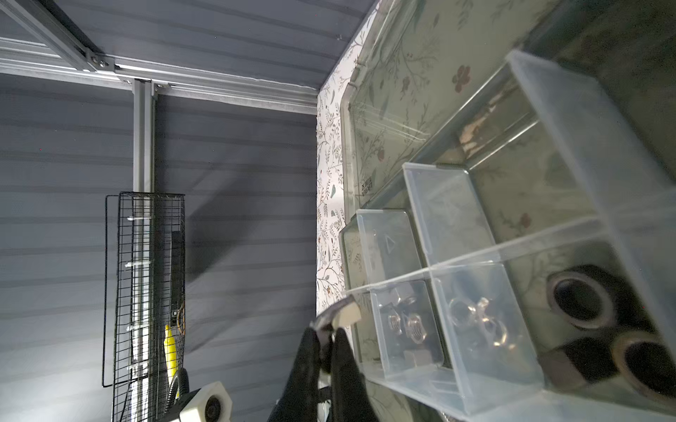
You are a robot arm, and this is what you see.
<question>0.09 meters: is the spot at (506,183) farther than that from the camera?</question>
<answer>yes</answer>
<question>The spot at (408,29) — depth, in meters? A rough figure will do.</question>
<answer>0.23 meters</answer>
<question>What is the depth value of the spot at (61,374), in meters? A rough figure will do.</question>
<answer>0.48 meters</answer>
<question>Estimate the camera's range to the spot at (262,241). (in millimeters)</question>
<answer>595 millimeters</answer>
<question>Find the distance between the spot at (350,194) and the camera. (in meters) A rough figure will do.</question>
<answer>0.37 meters</answer>
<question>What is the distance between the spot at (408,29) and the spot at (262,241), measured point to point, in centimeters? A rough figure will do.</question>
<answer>50 centimeters</answer>
